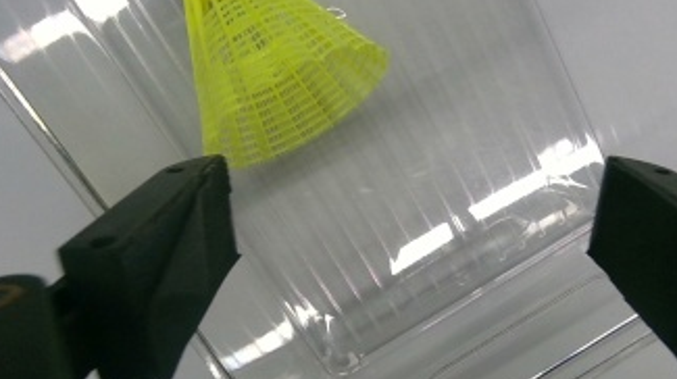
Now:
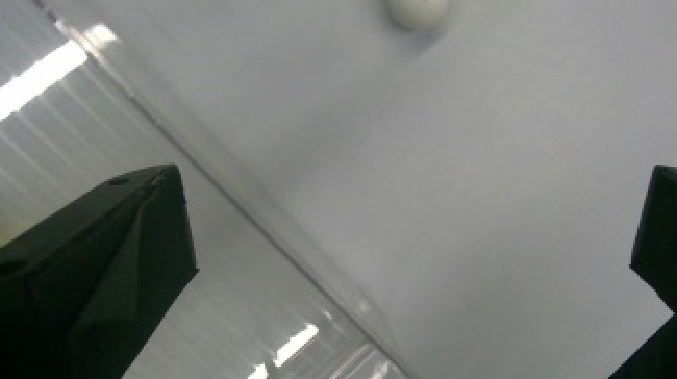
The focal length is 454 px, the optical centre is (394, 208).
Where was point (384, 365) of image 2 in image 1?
hidden
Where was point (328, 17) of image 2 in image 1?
out of view
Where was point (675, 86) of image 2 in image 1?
out of view
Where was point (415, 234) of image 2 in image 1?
[672, 108]
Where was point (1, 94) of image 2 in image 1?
out of view
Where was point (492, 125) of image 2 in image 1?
out of view
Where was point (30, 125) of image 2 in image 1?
out of view
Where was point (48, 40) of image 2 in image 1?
out of view
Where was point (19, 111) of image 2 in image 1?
out of view
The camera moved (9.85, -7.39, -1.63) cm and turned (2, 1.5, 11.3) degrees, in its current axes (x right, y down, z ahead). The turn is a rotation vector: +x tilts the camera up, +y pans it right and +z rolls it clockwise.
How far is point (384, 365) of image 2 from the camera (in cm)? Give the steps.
Match in image 1: hidden, so can't triangulate
Depth ≈ 22.8 cm
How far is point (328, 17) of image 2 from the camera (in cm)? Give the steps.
Match in image 1: out of view, so can't triangulate
Depth ≈ 20.1 cm
